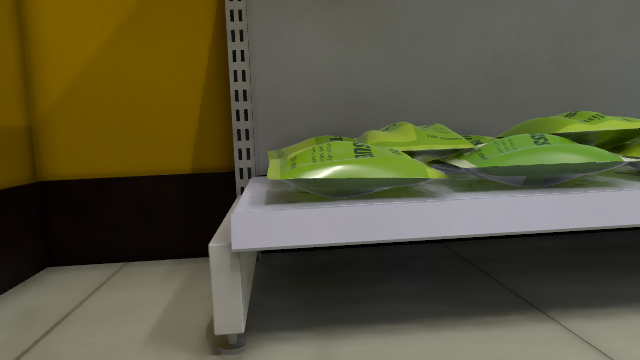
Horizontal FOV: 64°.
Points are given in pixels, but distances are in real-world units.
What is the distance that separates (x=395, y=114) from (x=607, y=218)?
41.3cm

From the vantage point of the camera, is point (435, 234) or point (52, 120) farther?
point (52, 120)

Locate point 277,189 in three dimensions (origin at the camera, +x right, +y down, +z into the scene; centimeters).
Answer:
(-5.3, 1.2, 63.9)

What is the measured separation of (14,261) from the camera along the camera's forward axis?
2.502 ft

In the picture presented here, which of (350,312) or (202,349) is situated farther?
(350,312)

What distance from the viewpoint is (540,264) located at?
0.756 meters

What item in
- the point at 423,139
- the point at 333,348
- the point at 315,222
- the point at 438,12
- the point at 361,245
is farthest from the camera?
the point at 361,245

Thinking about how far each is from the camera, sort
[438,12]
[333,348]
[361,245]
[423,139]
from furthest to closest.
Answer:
[361,245], [438,12], [423,139], [333,348]

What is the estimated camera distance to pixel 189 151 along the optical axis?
87.9 cm

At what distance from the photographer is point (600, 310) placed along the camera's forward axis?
56.6 centimetres

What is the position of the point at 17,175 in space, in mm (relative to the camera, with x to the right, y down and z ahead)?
(-469, -7, 800)

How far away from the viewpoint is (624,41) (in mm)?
864

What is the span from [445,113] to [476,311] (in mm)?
375

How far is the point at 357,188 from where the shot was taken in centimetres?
51.7

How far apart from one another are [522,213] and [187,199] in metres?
0.574

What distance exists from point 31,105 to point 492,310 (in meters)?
0.771

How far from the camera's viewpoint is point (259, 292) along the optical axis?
683mm

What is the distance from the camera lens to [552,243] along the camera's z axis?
34.63 inches

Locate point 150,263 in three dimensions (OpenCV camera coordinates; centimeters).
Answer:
(-28.4, 14.0, 86.6)

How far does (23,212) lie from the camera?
79.7 cm

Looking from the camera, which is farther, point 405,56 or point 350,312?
point 405,56

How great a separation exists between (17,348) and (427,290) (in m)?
0.469

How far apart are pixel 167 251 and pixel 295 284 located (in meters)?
0.287
